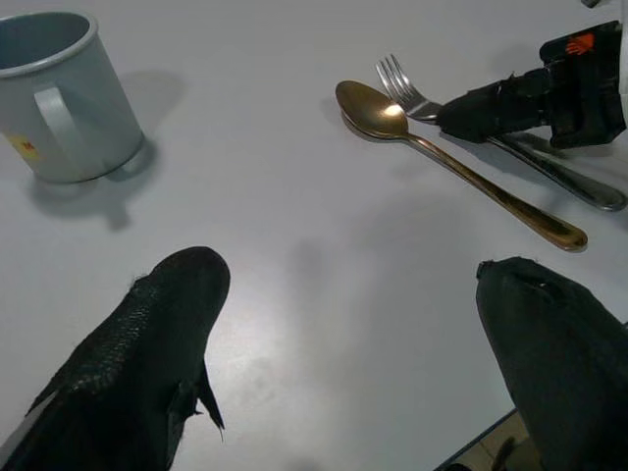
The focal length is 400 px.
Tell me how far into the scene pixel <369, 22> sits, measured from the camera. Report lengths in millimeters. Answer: about 403 millimeters
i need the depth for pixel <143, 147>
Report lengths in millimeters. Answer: about 300 millimeters
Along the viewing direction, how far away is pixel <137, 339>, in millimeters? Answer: about 64 millimeters
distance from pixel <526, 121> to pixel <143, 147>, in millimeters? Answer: about 270 millimeters
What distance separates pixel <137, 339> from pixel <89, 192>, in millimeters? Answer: about 247 millimeters
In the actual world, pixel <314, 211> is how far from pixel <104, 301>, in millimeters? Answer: about 132 millimeters
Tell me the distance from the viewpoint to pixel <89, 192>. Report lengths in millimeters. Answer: about 271 millimeters
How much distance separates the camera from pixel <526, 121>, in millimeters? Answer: about 263 millimeters
